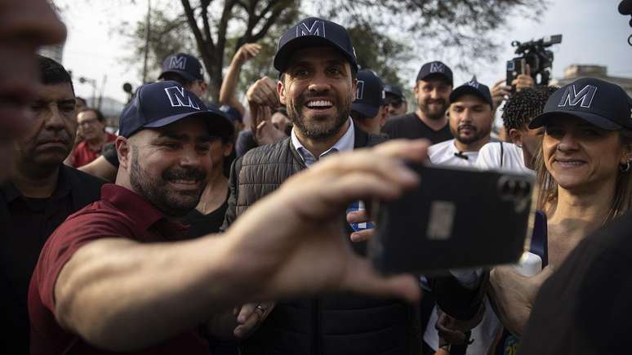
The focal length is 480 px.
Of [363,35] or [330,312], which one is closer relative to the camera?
[330,312]

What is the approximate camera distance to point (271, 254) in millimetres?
817

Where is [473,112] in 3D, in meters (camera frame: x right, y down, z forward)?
(1.47, -0.61, 4.46)

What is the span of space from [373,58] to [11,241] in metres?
15.5

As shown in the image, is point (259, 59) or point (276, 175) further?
point (259, 59)

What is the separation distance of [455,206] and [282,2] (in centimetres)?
1533

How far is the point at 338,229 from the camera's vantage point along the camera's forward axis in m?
0.91

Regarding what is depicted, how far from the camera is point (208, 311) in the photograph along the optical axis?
2.82 feet

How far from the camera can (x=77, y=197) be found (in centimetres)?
238

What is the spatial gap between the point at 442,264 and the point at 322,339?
1383 millimetres

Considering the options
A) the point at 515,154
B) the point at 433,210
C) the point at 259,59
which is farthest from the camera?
the point at 259,59

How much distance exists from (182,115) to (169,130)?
9 cm

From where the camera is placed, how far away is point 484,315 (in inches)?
97.8

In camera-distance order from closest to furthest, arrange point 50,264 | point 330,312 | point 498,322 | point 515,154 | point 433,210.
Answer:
point 433,210 → point 50,264 → point 330,312 → point 498,322 → point 515,154

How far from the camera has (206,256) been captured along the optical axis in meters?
0.84

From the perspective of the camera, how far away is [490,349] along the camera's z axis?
249cm

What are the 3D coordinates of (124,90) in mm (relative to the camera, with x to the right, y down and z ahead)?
(-3892, -1776, 9711)

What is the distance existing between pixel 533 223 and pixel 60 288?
1.78 m

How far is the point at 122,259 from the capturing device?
0.93 metres

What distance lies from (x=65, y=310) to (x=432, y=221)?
0.79m

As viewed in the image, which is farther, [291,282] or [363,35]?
[363,35]

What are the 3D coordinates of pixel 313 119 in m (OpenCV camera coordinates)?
(-0.01, -0.30, 2.49)

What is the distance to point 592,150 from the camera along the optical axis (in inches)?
83.4
